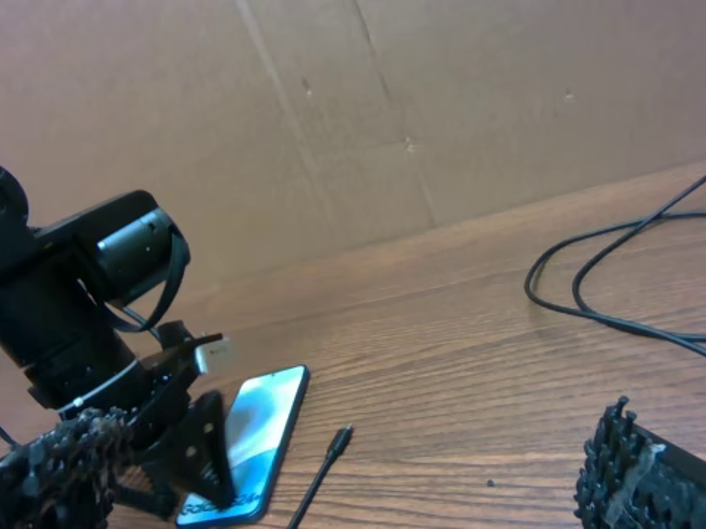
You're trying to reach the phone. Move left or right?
left

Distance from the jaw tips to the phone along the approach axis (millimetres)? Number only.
267

